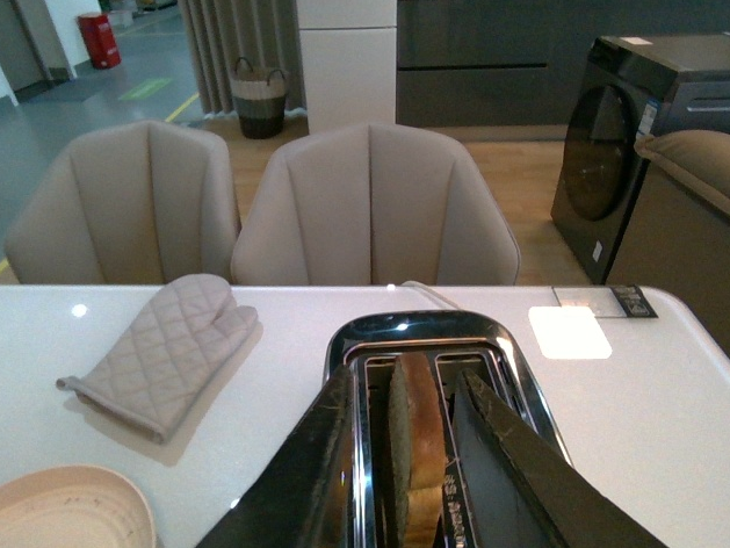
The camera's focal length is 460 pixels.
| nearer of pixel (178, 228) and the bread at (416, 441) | bread at (416, 441) |
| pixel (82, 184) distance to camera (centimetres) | 90 |
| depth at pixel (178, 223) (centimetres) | 91 |
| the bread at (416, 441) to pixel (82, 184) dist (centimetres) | 92 |
